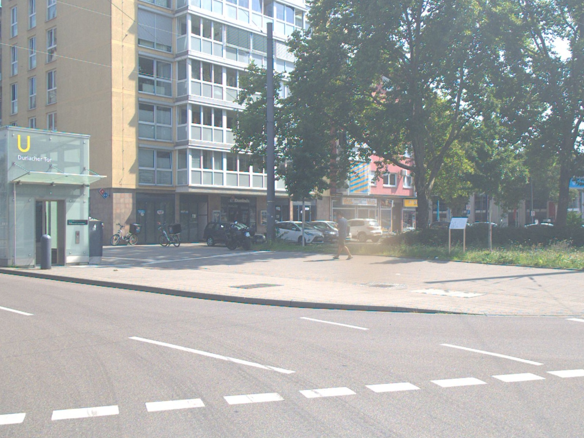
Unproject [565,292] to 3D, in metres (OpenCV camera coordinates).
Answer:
(6.00, 1.52, 13.38)

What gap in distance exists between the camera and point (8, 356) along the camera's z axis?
6613 mm

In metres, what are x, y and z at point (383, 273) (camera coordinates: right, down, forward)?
(2.53, 1.44, 16.95)

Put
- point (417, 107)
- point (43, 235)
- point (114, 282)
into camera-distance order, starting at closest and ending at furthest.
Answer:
point (114, 282) < point (43, 235) < point (417, 107)

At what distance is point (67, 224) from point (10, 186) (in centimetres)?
222

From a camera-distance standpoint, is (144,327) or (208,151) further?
(208,151)

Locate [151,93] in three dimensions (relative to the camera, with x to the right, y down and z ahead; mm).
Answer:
(-8751, -7467, 38378)

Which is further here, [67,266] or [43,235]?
[43,235]

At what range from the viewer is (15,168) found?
1946 centimetres

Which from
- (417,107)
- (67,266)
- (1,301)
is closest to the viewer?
(1,301)

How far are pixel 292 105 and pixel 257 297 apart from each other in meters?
20.5

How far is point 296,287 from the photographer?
13421mm

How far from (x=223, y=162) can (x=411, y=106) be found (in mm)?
13922

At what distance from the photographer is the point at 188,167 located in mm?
38794

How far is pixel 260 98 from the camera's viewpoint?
114 ft

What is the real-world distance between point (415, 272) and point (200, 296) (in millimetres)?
7209

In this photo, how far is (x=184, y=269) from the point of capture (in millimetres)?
18546

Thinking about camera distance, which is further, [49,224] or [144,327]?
[49,224]

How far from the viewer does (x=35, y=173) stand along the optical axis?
19810 millimetres

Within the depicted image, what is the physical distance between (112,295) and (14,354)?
5978 millimetres

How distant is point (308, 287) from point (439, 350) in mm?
6478

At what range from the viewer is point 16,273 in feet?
58.4

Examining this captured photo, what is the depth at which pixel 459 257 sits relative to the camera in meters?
20.8
